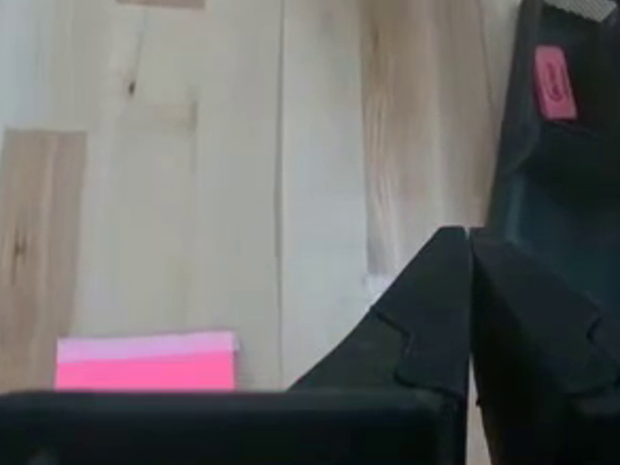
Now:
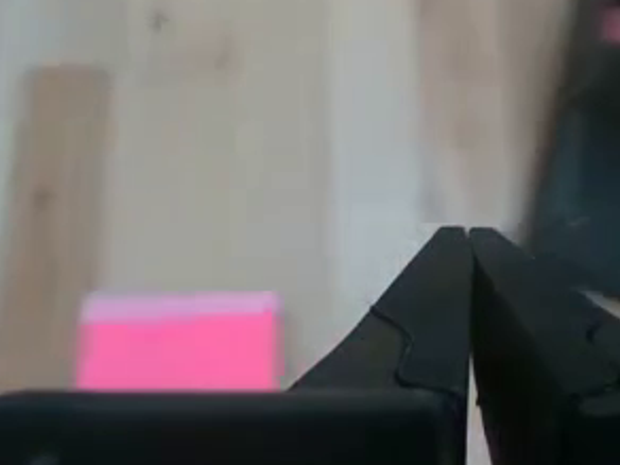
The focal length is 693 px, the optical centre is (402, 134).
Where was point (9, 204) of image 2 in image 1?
out of view
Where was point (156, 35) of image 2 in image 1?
[127, 101]
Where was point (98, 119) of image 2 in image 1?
[73, 179]
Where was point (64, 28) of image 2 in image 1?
[43, 96]
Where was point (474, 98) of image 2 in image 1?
[417, 157]
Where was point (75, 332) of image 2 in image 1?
[48, 375]
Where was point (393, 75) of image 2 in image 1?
[343, 136]
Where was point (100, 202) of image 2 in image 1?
[74, 255]
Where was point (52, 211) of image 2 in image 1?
[28, 263]
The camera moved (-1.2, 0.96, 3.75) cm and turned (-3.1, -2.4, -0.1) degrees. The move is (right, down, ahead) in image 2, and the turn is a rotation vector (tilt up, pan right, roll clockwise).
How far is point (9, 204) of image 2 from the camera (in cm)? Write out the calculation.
Same point in image 1: out of view, so can't triangulate
Depth ≈ 28.3 cm
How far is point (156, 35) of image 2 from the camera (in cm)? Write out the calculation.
Same point in image 1: (127, 101)
Lens distortion: small
Corrected for the turn = (127, 101) rotated by (3.1, 2.4, 0.1) degrees = (159, 64)
Shift in y = 64 − 35 = 29 px
Pixels from centre = 64 − 134 = -70 px
Depth = (focal length × move down − pixels from centre × move ahead) / shift = (693 × 0.96 − (-70) × 3.75) / 29 = (665.28 − (-262.5)) / 29 = 927.78 / 29 = 32.0 cm
